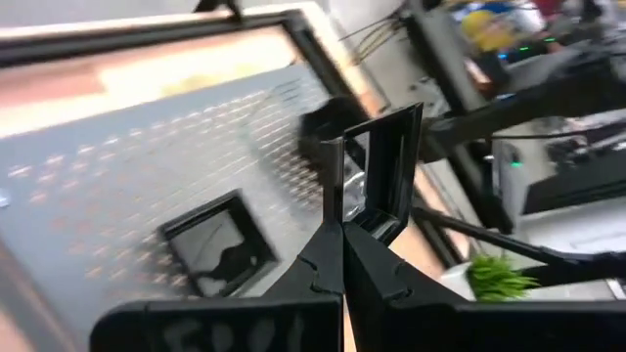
<question>Is point 201,21 in front of point 610,195, as seen from the camera? Yes or no?</question>
<answer>Yes.</answer>
<question>Next: the square dish at 381,176 or point 321,37, which is closer to the camera? Don't guess: give unknown if it isn't shown.</question>
<answer>square dish at 381,176</answer>
